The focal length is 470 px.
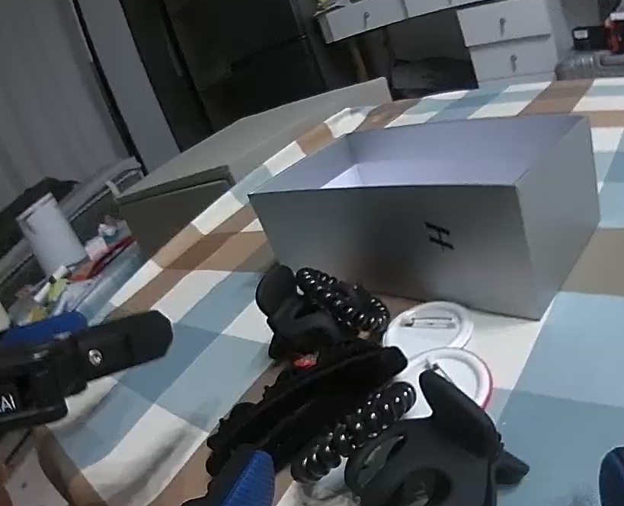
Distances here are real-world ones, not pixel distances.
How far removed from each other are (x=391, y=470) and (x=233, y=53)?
97.03 inches

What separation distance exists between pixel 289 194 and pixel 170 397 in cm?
13.3

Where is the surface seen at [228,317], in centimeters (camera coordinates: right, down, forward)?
(-5.6, 4.1, 30.9)

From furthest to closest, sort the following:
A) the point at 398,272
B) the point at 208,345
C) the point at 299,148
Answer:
the point at 299,148 > the point at 208,345 > the point at 398,272

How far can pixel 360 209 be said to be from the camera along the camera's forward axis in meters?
0.230

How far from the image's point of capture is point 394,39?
2204 mm

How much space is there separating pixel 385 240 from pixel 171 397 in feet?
0.489

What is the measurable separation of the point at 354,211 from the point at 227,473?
0.157 metres

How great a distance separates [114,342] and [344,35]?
6.645 ft

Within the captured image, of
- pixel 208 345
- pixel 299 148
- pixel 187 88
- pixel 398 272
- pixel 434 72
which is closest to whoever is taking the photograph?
pixel 398 272

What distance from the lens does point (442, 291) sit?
0.218m

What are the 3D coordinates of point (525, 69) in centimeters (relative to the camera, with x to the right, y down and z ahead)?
(75.1, -72.4, 155.4)

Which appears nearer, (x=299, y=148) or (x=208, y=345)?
(x=208, y=345)

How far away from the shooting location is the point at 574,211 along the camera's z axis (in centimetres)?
19.8

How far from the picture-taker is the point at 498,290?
18.8 centimetres

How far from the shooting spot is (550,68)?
1.494 metres

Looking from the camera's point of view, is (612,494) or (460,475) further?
(460,475)

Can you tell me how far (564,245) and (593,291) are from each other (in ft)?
0.085

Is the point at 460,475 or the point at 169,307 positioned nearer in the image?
the point at 460,475

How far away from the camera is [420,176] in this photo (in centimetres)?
32.1

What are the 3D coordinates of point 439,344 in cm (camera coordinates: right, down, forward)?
(5.5, 4.0, 19.7)

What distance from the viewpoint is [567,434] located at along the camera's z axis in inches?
5.08

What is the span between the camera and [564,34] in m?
1.547
